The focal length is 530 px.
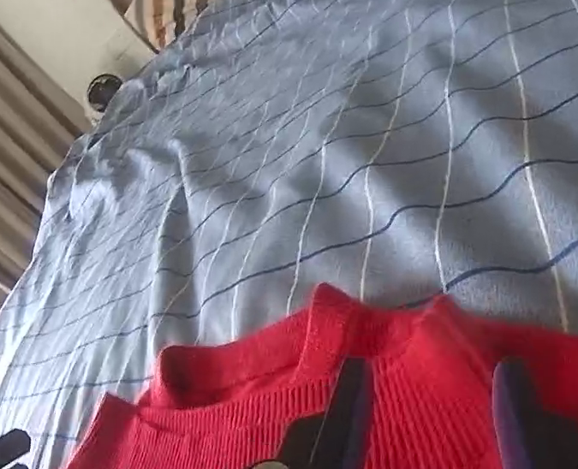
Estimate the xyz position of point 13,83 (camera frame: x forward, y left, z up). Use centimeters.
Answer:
(213.3, 131.4, 66.9)

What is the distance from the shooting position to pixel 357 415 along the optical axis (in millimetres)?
101

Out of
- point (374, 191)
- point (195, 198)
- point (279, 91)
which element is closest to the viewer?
point (374, 191)

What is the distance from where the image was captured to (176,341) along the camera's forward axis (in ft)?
1.141

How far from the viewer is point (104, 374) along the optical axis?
1.375 ft

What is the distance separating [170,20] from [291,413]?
160.0cm

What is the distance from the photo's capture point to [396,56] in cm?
41.3

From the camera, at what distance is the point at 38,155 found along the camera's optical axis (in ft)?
7.119

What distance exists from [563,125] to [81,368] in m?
0.449

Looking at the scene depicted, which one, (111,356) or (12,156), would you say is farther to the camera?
(12,156)

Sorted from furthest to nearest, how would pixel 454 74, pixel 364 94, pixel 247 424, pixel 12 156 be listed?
1. pixel 12 156
2. pixel 364 94
3. pixel 454 74
4. pixel 247 424

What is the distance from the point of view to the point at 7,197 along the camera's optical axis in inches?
78.30

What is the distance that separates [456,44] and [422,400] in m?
0.278

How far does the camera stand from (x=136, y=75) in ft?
4.139

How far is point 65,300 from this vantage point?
674 mm

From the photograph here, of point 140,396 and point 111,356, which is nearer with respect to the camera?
point 140,396

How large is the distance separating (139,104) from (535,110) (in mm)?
1071

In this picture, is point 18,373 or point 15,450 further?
point 18,373

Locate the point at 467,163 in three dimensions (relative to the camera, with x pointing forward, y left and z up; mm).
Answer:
(244, -86, 35)

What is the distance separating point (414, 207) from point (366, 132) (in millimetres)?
113

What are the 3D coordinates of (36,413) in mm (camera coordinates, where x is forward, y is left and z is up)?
(485, 274, -178)

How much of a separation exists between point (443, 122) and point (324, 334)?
146 millimetres

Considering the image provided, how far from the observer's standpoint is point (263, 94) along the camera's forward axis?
63.5 centimetres
